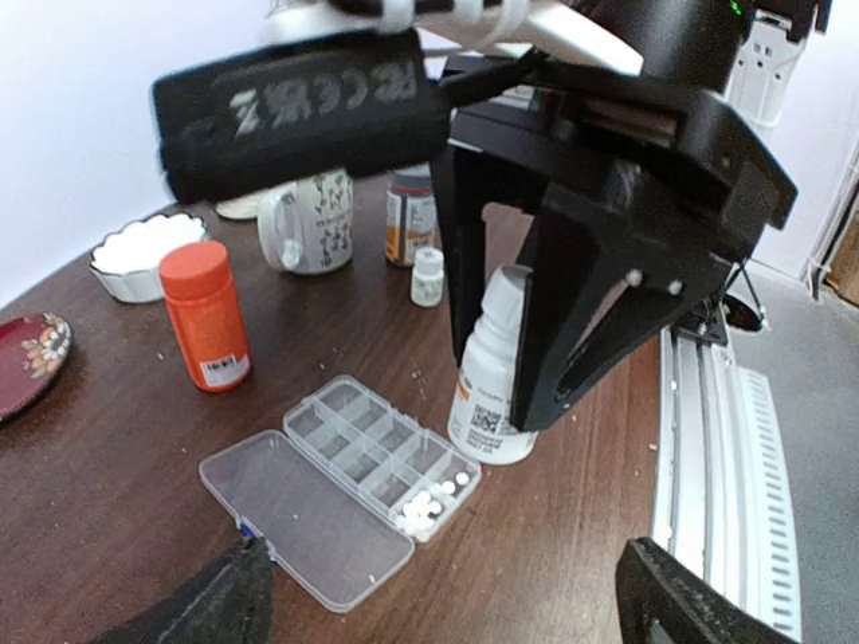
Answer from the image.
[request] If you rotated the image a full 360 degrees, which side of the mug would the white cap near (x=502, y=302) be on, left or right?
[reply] Right.
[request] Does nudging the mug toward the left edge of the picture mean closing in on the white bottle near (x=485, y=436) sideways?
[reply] No.
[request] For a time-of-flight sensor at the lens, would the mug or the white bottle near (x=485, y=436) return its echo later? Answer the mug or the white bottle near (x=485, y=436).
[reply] The mug.
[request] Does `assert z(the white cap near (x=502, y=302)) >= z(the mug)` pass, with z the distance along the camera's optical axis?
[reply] No.
